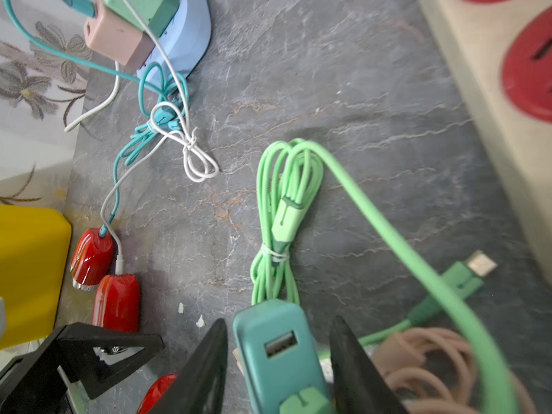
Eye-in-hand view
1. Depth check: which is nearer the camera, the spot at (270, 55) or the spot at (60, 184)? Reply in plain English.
Should be the spot at (270, 55).
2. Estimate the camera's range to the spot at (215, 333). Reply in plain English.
8.3 cm, roughly.
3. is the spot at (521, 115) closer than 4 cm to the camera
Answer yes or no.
no
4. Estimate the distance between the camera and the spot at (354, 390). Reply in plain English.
The camera is 6.8 cm from the spot at (354, 390).
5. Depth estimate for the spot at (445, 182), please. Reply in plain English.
About 10.4 cm from the camera.
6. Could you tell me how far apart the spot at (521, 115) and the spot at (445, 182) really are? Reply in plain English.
approx 3.7 cm
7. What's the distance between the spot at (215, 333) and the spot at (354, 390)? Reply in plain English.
Roughly 4.7 cm.
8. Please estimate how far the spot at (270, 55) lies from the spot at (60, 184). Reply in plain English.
Approximately 61.3 cm.
